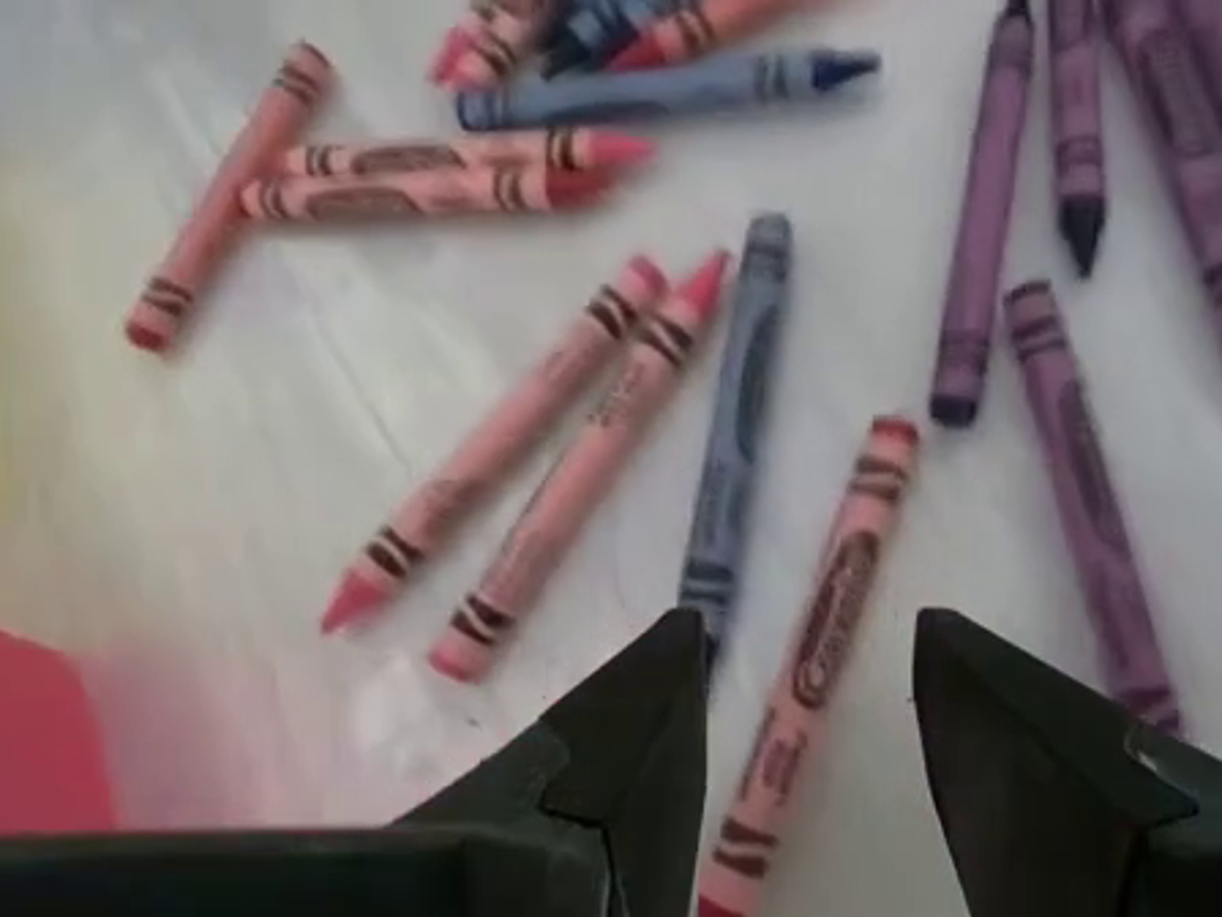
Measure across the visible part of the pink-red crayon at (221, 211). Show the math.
Real span ≈ 8.7 cm
Opposite edges: (140, 344), (318, 53)
Span in pixels = sqrt((318 - 140)^2 + (344 - 53)^2) = 341 px
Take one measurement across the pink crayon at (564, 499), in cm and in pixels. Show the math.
Real span ≈ 9.3 cm
Opposite edges: (450, 675), (725, 255)
Span in pixels = sqrt((725 - 450)^2 + (675 - 255)^2) = 502 px
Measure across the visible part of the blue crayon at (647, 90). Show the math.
Real span ≈ 9.5 cm
Opposite edges: (459, 112), (880, 65)
Span in pixels = sqrt((880 - 459)^2 + (112 - 65)^2) = 424 px
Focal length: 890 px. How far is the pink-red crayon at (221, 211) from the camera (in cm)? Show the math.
Depth = focal length * real span / span in pixels = 890 * 8.7 / 341 = 22.7 cm
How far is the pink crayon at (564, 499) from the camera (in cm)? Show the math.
Depth = focal length * real span / span in pixels = 890 * 9.3 / 502 = 16.5 cm
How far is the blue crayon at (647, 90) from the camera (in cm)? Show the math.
Depth = focal length * real span / span in pixels = 890 * 9.5 / 424 = 19.9 cm
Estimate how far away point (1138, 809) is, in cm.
6.1
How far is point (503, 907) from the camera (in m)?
0.040
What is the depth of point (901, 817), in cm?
13.2
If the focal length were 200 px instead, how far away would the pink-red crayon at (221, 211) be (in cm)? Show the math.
Depth = focal length * real span / span in pixels = 200 * 8.7 / 341 = 5.1 cm
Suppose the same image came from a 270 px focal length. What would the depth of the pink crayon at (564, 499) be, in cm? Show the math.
Depth = focal length * real span / span in pixels = 270 * 9.3 / 502 = 5.0 cm
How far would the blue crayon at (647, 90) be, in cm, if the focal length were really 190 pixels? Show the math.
Depth = focal length * real span / span in pixels = 190 * 9.5 / 424 = 4.3 cm
